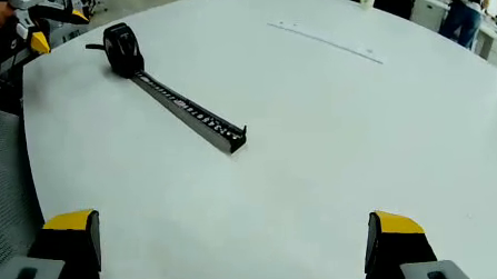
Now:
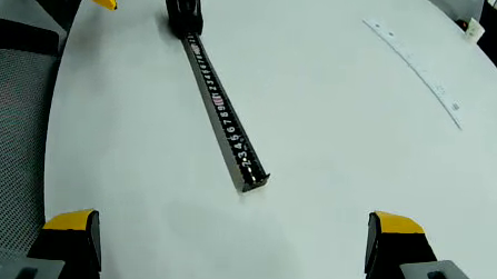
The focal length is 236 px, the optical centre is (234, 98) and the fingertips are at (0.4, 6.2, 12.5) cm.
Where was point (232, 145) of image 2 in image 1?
[207, 124]
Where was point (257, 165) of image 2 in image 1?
[232, 128]
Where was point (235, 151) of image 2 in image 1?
[211, 127]
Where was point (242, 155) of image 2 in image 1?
[218, 127]
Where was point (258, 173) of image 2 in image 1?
[236, 133]
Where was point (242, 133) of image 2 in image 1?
[210, 115]
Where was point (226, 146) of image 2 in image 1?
[202, 128]
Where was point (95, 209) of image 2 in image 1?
[94, 209]
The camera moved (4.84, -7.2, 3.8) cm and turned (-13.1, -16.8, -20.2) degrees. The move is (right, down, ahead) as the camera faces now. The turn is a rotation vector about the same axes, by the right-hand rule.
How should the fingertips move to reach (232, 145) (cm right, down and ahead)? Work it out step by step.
Match in image 1: (207, 124)
Lens distortion: small
Corrected for the turn = (207, 124) rotated by (13.1, 16.8, 20.2) degrees = (278, 72)
Disparity in y = 72 − 145 = -73 px
Pixels from centre = 72 − 98 = -26 px
Depth = (focal length × move down − pixels from centre × move ahead) ÷ disparity = (236 × (-7.2) − (-26) × 3.8) ÷ (-73) = (-1699.2 − (-98.8)) ÷ (-73) = -1600.4 ÷ (-73) = 21.9 cm
Right of the camera = (x − centre x) × depth ÷ focal length = (232 − 234) × 21.9 ÷ 236 = -0.2 cm
Down from the camera = (y − centre y) × depth ÷ focal length = (145 − 98) × 21.9 ÷ 236 = 4.4 cm
Offset = (right, down, depth) − fingertips = (-0.2, 4.4, 21.9) − (0.4, 6.2, 12.5) = (-0.6, -1.8, 9.4) cm
Between the fingers? no
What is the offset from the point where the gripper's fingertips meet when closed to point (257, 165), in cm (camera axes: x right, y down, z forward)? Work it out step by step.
Match in image 1: (232, 128)
Lens distortion: small
Corrected for the turn = (232, 128) rotated by (13.1, 16.8, 20.2) degrees = (301, 85)
Disparity in y = 85 − 165 = -80 px
Pixels from centre = 85 − 98 = -13 px
Depth = (focal length × move down − pixels from centre × move ahead) ÷ disparity = (236 × (-7.2) − (-13) × 3.8) ÷ (-80) = (-1699.2 − (-49.4)) ÷ (-80) = -1649.8 ÷ (-80) = 20.6 cm
Right of the camera ≈ 2.0 cm
Down from the camera ≈ 6.0 cm
Offset = (right, down, depth) − fingertips = (2.0, 6.0, 20.6) − (0.4, 6.2, 12.5) = (1.6, -0.2, 8.1) cm
Between the fingers? no
